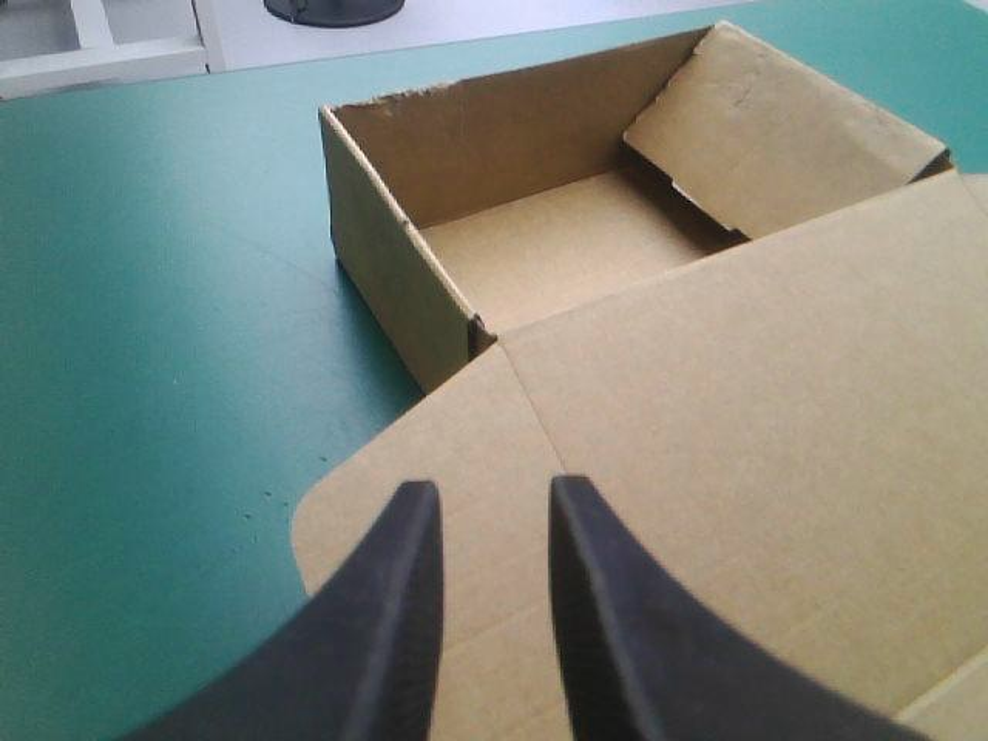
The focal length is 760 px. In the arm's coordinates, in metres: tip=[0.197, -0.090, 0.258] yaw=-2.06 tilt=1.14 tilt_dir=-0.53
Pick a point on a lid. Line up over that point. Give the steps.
Lid: pixel (741, 402)
Going straight down, the gripper lands: below the picture
Offset right in the picture ≈ 0.095 m
Offset up in the picture ≈ 0.106 m
Picture right, in the arm's axes = (cos(yaw), sin(yaw)) = (cos(-2.06), sin(-2.06)) = (-0.470, -0.883)
Picture up, in the arm's axes = (-sin(yaw), cos(yaw)) = (0.883, -0.470)
Move = offset right · picture right + offset up · picture up = 0.095 · (-0.470, -0.883) + 0.106 · (0.883, -0.470) = (0.049, -0.134) m
New position = tip + move = (0.197, -0.090) + (0.049, -0.134) = (0.246, -0.224) m
Distance to move = √(0.049² + (-0.134)²) = 0.143 m
Lined up before moving (within 0.02 m)? 0.143 ≥ 0.02, so no
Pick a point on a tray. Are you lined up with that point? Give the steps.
Tray: pixel (525, 249)
Going straight down, the gripper lands: below the picture
Offset right in the picture ≈ 0.042 m
Offset up in the picture ≈ 0.320 m
Picture right, in the arm's axes = (cos(yaw), sin(yaw)) = (cos(-2.06), sin(-2.06)) = (-0.470, -0.883)
Picture up, in the arm's axes = (-sin(yaw), cos(yaw)) = (0.883, -0.470)
Move = offset right · picture right + offset up · picture up = 0.042 · (-0.470, -0.883) + 0.320 · (0.883, -0.470) = (0.263, -0.187) m
New position = tip + move = (0.197, -0.090) + (0.263, -0.187) = (0.460, -0.277) m
Distance to move = √(0.263² + (-0.187)²) = 0.323 m
Lined up (within 0.02 m)? 0.323 ≥ 0.02, so no
